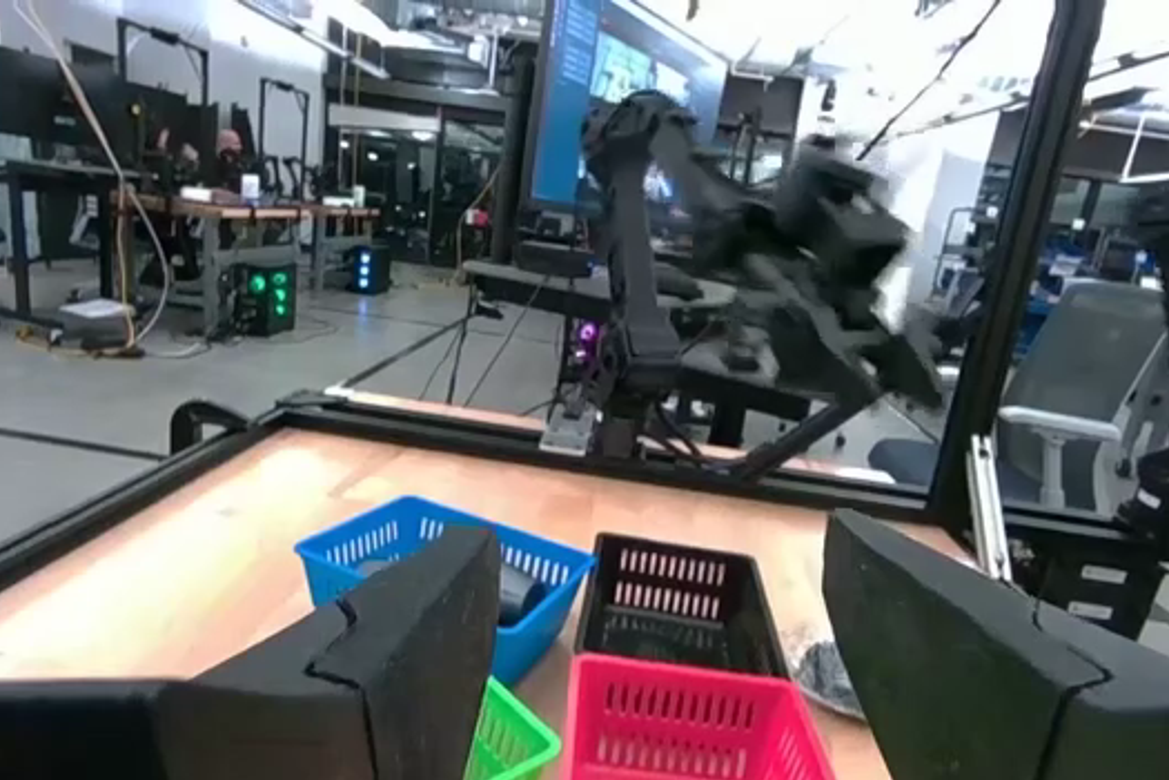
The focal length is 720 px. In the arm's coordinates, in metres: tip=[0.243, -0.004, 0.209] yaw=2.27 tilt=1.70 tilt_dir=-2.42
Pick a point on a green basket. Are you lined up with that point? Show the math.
Green basket: pixel (513, 743)
Going straight down, the gripper lands: below the picture
Error right in the picture ~ -0.023 m
Error up in the picture ~ 0.170 m
Picture right, in the arm's axes = (cos(yaw), sin(yaw)) = (cos(2.27), sin(2.27)) = (-0.644, 0.765)
Picture up, in the arm's axes = (-sin(yaw), cos(yaw)) = (-0.765, -0.644)
Move = error right * picture right + error up * picture up = -0.023 * (-0.644, 0.765) + 0.170 * (-0.765, -0.644) = (-0.115, -0.127) m
New position = tip + move = (0.243, -0.004) + (-0.115, -0.127) = (0.128, -0.131) m
Distance to move = sqrt((-0.115)**2 + (-0.127)**2) = 0.171 m
Lined up (within 0.02 m)? 0.171 >= 0.02, so no
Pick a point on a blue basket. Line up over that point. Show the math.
Blue basket: pixel (379, 535)
Going straight down, the gripper lands: below the picture
Error right in the picture ~ -0.138 m
Error up in the picture ~ 0.360 m
Picture right, in the arm's axes = (cos(yaw), sin(yaw)) = (cos(2.27), sin(2.27)) = (-0.644, 0.765)
Picture up, in the arm's axes = (-sin(yaw), cos(yaw)) = (-0.765, -0.644)
Move = error right * picture right + error up * picture up = -0.138 * (-0.644, 0.765) + 0.360 * (-0.765, -0.644) = (-0.187, -0.337) m
New position = tip + move = (0.243, -0.004) + (-0.187, -0.337) = (0.056, -0.341) m
Distance to move = sqrt((-0.187)**2 + (-0.337)**2) = 0.385 m
Lined up before the move (within 0.02 m)? 0.385 >= 0.02, so no
